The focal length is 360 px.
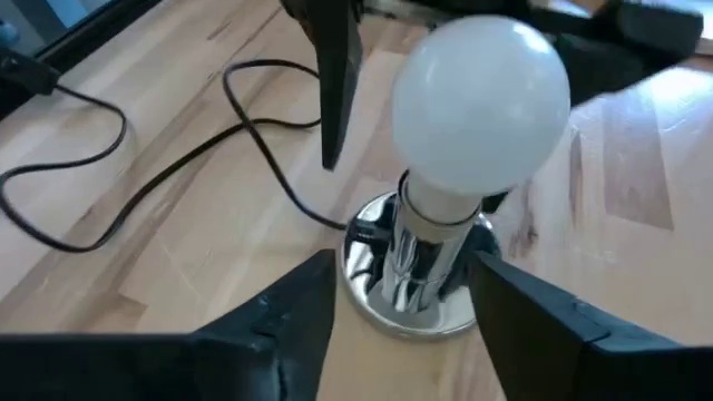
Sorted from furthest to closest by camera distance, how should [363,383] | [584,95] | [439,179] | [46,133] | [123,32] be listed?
[123,32], [46,133], [363,383], [584,95], [439,179]

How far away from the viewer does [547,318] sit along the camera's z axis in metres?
0.065

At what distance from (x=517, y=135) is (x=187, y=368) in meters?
0.088

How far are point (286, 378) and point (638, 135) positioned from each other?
35.4 cm

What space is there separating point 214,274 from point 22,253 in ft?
0.430

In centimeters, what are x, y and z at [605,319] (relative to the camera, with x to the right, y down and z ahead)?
(4.4, 2.1, 6.5)

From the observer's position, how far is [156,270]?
230 millimetres

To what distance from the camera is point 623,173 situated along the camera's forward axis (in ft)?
0.907

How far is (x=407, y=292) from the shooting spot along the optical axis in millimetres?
187

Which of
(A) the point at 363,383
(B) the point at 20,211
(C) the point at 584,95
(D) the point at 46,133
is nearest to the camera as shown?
(C) the point at 584,95

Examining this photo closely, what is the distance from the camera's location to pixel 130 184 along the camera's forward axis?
0.269 meters

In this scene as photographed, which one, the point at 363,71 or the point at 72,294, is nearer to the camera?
the point at 72,294

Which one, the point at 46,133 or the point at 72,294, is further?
the point at 46,133

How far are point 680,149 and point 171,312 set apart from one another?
0.397 m

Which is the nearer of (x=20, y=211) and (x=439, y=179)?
(x=439, y=179)

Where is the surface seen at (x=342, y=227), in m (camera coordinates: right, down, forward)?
(-0.012, 0.016, 0.247)

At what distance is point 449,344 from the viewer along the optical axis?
0.668 feet

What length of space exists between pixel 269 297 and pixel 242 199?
20.1 centimetres

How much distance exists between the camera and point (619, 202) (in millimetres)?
260

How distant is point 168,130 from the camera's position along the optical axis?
30.2 centimetres

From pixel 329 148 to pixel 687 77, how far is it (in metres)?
0.383

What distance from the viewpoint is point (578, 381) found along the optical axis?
57mm

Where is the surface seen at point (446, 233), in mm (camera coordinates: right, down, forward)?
(33, 11, 136)
